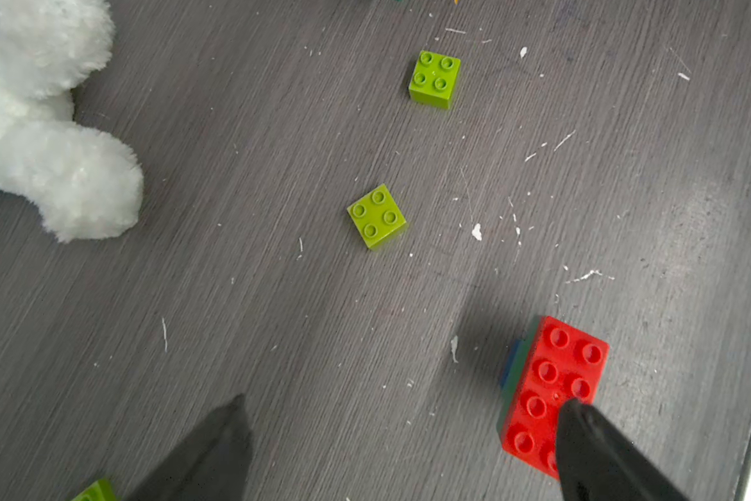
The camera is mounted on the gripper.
- Told to pick the object farther right in the photo, which should the robot choose: the small lime brick located at [376, 214] or the red block located at [564, 364]?
= the red block
- To shift a zoomed-in viewing window from the small lime brick located at [376, 214] over to the red block located at [564, 364], would the window move right or left?
= right
